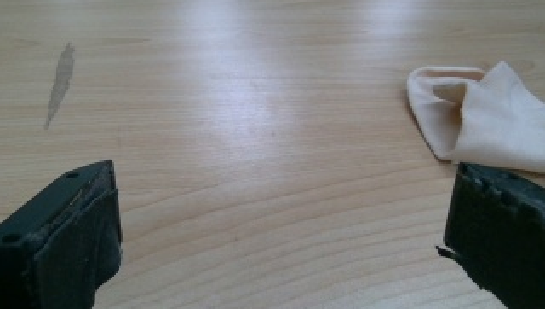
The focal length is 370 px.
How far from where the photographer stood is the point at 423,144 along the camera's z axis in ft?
0.687

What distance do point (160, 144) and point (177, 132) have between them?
0.013m

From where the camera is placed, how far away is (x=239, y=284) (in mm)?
130

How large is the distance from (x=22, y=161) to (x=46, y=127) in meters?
0.025

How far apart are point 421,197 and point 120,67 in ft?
0.612

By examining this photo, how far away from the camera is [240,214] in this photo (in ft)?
0.504

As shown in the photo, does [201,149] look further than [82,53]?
No

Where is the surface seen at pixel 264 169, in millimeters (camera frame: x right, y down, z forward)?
(-4, 7, 176)

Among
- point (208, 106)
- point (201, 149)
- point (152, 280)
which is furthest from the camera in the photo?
point (208, 106)

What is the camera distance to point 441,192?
182 millimetres

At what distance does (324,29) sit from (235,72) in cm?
10.7

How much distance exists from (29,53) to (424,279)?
251 millimetres

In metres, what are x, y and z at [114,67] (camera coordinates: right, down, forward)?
(-0.098, -0.054, 0.225)

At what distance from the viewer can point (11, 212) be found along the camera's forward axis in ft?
0.449

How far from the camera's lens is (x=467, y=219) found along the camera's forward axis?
8.7 centimetres

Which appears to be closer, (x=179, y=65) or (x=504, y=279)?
(x=504, y=279)

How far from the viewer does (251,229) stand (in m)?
0.148

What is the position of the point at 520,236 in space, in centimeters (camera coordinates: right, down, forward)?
(4.8, 1.6, 7.5)

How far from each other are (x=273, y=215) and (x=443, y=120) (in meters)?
0.133

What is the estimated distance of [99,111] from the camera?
7.51 inches

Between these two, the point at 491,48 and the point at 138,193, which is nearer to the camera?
the point at 138,193

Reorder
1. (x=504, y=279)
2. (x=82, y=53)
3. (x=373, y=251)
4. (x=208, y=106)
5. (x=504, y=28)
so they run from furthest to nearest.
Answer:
(x=504, y=28) → (x=82, y=53) → (x=208, y=106) → (x=373, y=251) → (x=504, y=279)

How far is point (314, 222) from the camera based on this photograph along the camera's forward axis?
0.156 meters
